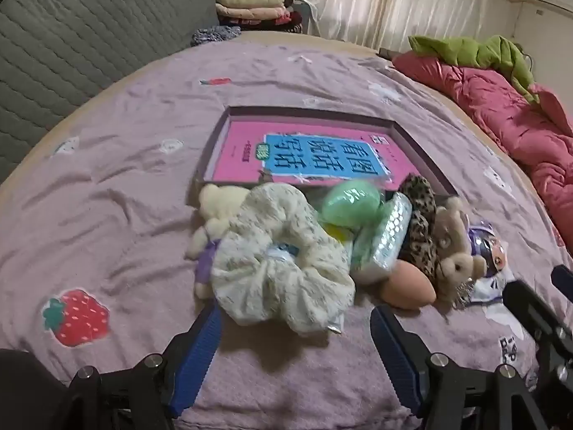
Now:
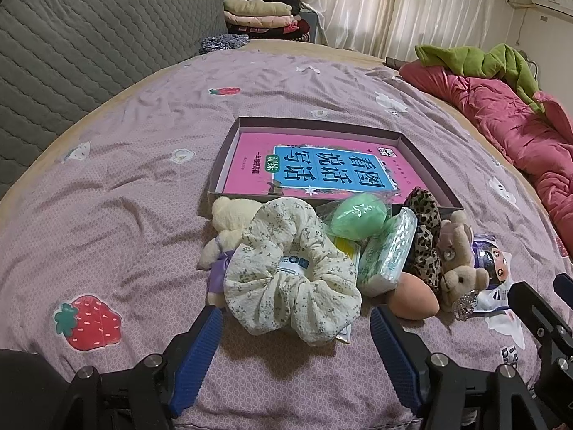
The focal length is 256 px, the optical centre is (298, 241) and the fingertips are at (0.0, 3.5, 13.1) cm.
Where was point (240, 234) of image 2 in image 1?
[228, 221]
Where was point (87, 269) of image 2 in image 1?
[75, 263]
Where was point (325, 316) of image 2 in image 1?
[316, 305]
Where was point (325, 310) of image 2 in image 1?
[316, 299]
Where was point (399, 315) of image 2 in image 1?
[394, 304]
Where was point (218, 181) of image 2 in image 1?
[207, 170]
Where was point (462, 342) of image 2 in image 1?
[460, 332]
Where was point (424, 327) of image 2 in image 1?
[420, 316]
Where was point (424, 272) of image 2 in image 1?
[420, 259]
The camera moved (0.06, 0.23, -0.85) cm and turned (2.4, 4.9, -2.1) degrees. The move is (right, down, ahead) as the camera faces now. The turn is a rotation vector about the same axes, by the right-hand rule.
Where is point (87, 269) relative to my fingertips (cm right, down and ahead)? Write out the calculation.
Same point in image 1: (75, 263)
Lens distortion: too large to triangulate
Depth by eye ≈ 19.1 cm
Right of the camera ≈ -21.2 cm
Down from the camera ≈ 2.8 cm
From the fingertips = (right, down, depth) − fingertips = (-21.2, 2.8, 19.1) − (0.0, 3.5, 13.1) = (-21.2, -0.7, 6.0) cm
If I closed now, would that point be between the fingertips? no
